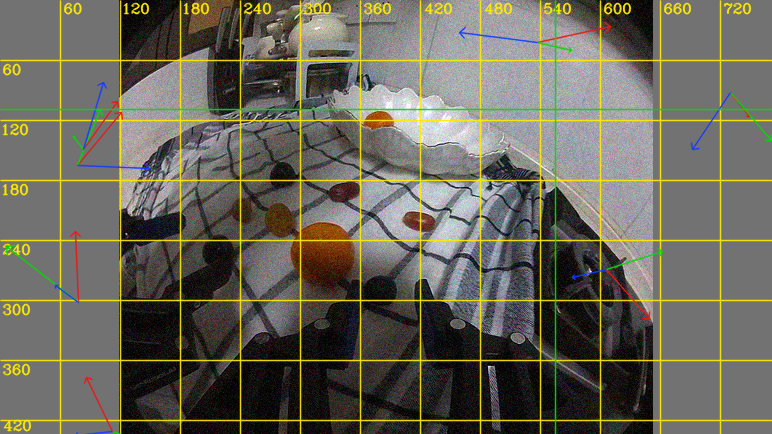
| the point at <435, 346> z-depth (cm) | 6.8 |
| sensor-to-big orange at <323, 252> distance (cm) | 12.3 |
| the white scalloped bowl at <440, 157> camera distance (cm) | 19.9 |
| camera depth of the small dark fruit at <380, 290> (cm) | 13.4 |
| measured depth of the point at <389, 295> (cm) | 13.5 |
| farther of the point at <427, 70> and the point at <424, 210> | point at <427, 70> |
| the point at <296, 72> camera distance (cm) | 30.7 |
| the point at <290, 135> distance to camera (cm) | 28.6 |
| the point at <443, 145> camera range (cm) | 18.0 |
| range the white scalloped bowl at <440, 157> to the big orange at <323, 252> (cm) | 15.0 |
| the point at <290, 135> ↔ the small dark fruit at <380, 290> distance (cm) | 29.5 |
